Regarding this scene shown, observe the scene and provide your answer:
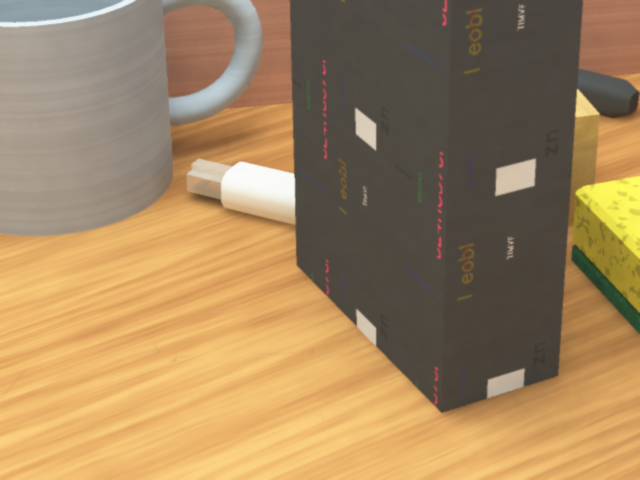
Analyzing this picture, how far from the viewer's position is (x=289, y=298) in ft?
1.73

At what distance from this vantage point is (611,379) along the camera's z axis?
48.6 cm

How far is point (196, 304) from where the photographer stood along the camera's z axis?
0.53 meters

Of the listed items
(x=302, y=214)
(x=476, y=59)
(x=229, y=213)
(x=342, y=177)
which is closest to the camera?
(x=476, y=59)

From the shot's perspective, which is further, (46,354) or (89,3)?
(89,3)

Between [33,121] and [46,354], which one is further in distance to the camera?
[33,121]

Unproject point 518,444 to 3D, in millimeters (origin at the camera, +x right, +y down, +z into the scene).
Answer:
(54, 56, 460)

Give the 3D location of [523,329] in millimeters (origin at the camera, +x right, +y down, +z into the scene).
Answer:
(57, 25, 472)

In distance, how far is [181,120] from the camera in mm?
601

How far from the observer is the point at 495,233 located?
451mm

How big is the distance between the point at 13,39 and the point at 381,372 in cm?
15.7

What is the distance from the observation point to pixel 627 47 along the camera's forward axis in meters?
0.66

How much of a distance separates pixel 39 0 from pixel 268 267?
0.467 feet

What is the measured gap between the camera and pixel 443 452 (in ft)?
1.50

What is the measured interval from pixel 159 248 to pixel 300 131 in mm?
72

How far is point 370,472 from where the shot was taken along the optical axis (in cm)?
45.0

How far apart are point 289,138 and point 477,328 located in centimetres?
18.1
